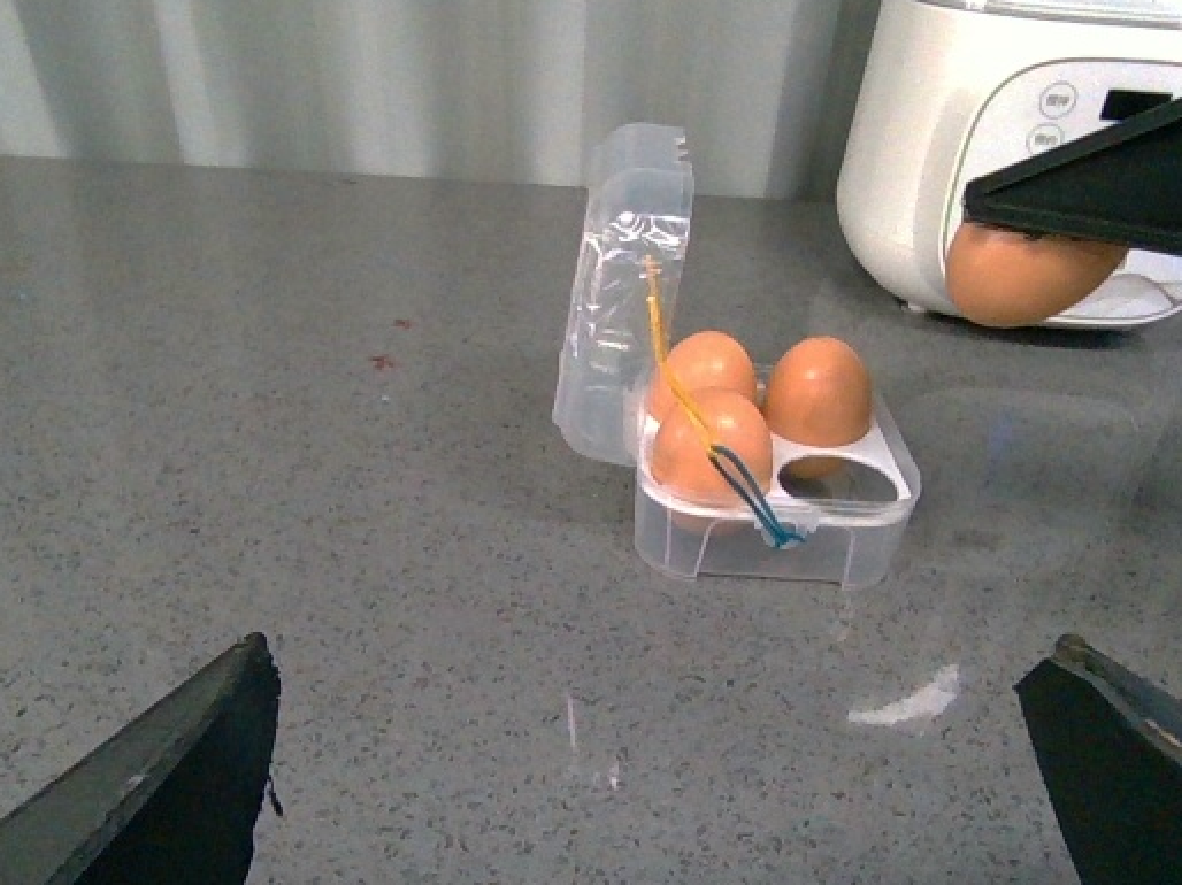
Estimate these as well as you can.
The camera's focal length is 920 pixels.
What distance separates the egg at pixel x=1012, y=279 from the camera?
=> Depth: 9.0 in.
